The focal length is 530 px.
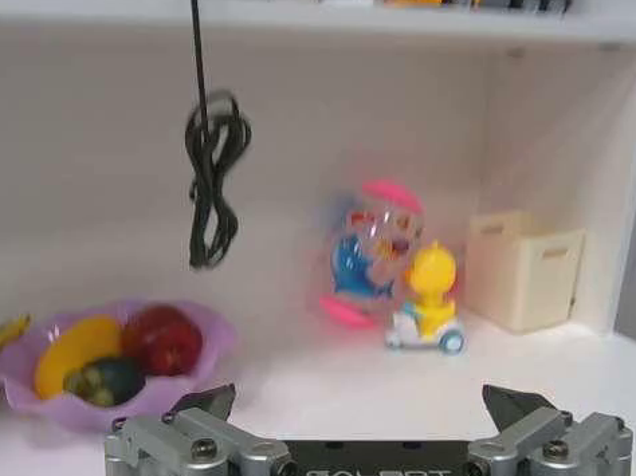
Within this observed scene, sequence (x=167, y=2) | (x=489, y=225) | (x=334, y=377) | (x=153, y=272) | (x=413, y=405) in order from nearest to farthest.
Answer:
(x=167, y=2) → (x=413, y=405) → (x=334, y=377) → (x=153, y=272) → (x=489, y=225)

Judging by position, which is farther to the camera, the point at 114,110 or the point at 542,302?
the point at 542,302

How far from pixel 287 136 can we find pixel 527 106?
0.316m

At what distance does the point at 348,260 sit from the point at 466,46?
26.2cm

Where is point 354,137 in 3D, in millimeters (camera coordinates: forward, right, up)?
(667, 47, 125)

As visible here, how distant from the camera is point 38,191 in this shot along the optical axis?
0.539 meters

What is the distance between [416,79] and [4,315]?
554 millimetres

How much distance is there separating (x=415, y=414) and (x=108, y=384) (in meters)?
0.272

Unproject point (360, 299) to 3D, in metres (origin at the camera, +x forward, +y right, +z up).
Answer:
(0.608, 0.049, -0.072)

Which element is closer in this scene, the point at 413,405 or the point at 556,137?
the point at 413,405

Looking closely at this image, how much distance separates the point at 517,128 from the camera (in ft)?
2.302

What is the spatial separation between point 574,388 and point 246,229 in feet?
1.317

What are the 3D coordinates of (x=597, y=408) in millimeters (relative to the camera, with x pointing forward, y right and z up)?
(473, 263, -160)

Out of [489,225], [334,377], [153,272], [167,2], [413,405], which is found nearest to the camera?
[167,2]

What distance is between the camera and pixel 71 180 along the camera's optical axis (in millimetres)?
549

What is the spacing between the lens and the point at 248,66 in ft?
1.939

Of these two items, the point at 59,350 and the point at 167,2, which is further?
the point at 59,350

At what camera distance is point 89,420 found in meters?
0.423

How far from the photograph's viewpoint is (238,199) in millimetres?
626

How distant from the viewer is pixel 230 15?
35.3 centimetres

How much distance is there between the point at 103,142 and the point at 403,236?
1.107 ft

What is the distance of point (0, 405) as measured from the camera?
496mm

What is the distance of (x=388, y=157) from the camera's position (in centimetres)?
69.5
